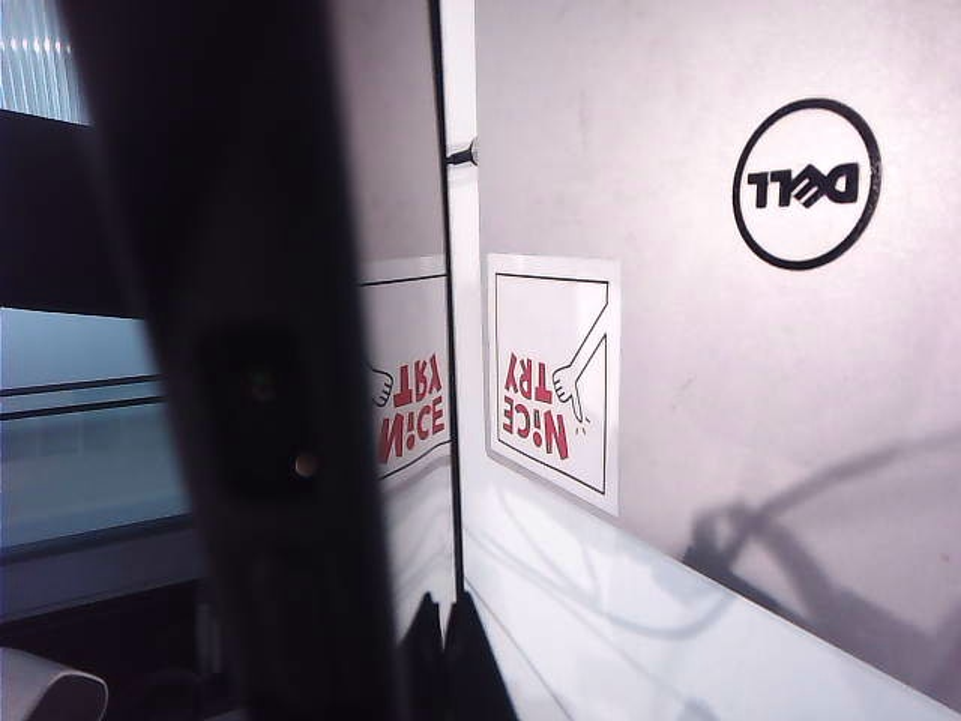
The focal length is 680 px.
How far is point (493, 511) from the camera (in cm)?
36.5
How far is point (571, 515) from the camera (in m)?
0.30
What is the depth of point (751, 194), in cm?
17.8
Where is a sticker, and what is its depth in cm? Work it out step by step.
Location: (551, 307)
Edges: (553, 259), (553, 482)
Size in the image = 482 - 259 = 223 px
Real size ≈ 9.0 cm
Depth = focal length · real size / size in the image = 680 · 9.0 / 223 = 27.4 cm
